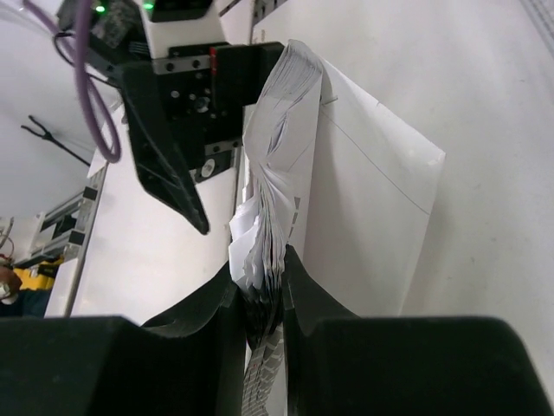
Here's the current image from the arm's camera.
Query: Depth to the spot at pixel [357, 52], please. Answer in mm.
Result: 400 mm from the camera.
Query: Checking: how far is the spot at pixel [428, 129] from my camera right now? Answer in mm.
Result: The spot at pixel [428, 129] sits about 303 mm away.
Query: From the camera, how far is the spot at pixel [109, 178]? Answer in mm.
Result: I'd estimate 815 mm.
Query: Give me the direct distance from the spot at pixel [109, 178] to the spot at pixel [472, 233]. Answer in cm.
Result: Straight line: 79.2 cm.
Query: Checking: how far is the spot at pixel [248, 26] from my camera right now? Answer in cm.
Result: The depth is 60.3 cm.
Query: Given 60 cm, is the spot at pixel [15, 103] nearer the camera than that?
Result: No.
